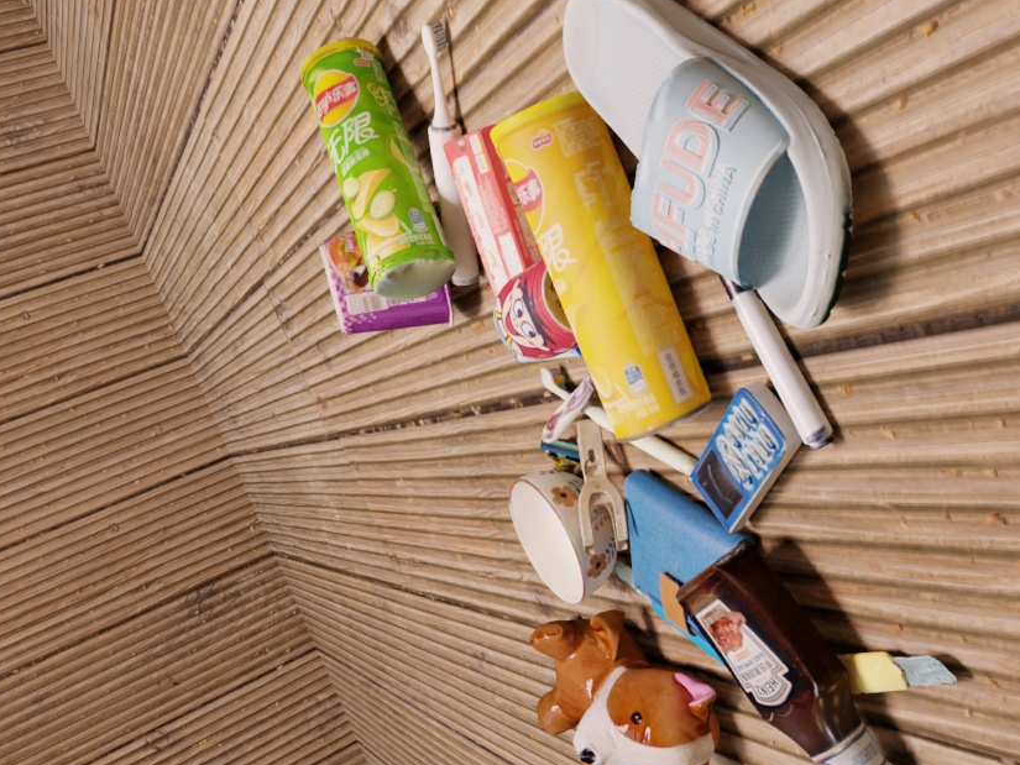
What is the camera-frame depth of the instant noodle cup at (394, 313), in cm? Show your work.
Opposite edges: (329, 289), (448, 289)
True span across the line of sight ~ 10.5 cm
Span in pixels = 448 - 329 = 119 px
Focal length ~ 1130 px
Distance = focal length * true span / span in pixels = 1130 * 10.5 / 119 = 99.7 cm
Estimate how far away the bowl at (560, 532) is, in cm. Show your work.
Opposite edges: (562, 471), (563, 601)
True span across the line of sight ~ 10.7 cm
Span in pixels = sqrt((563 - 562)**2 + (601 - 471)**2) = 130 px
Distance = focal length * true span / span in pixels = 1130 * 10.7 / 130 = 93.0 cm
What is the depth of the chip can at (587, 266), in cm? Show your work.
Opposite edges: (536, 104), (669, 424)
True span across the line of sight ~ 21.9 cm
Span in pixels = sqrt((669 - 536)**2 + (424 - 104)**2) = 347 px
Distance = focal length * true span / span in pixels = 1130 * 21.9 / 347 = 71.3 cm
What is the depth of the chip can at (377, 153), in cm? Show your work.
Opposite edges: (335, 40), (420, 297)
True span across the line of sight ~ 22.3 cm
Span in pixels = sqrt((420 - 335)**2 + (297 - 40)**2) = 271 px
Distance = focal length * true span / span in pixels = 1130 * 22.3 / 271 = 93.0 cm
